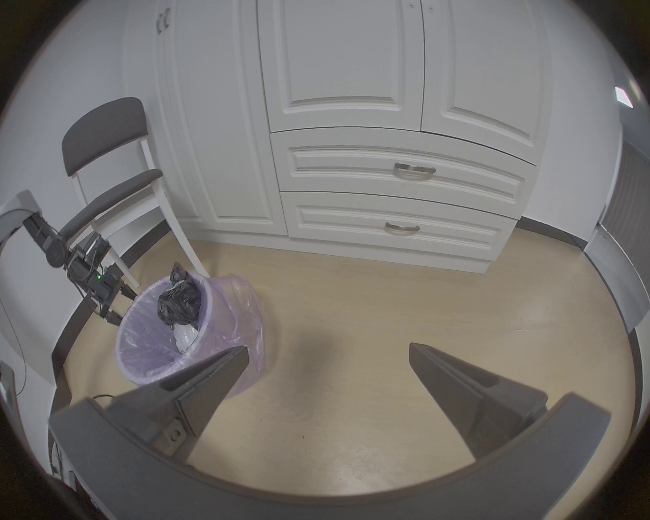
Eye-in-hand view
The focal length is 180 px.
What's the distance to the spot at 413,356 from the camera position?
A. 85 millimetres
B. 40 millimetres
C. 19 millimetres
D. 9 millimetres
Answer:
A.
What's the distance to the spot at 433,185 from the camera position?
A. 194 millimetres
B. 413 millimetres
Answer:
B.
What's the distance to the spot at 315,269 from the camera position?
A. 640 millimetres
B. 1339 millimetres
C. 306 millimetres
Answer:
A.
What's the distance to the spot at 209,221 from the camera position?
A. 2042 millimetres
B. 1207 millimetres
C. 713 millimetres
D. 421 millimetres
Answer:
C.
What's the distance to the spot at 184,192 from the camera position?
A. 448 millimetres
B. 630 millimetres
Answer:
B.
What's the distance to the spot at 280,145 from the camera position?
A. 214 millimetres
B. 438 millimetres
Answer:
B.
